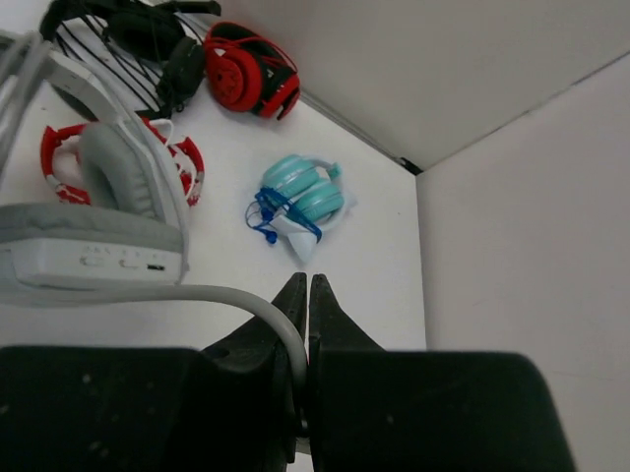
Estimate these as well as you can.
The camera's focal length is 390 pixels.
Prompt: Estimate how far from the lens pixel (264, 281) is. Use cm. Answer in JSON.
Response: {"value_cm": 53.5}

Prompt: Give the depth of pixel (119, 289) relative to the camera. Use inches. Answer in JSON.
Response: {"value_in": 8.8}

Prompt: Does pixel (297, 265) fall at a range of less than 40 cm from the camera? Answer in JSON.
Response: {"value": false}

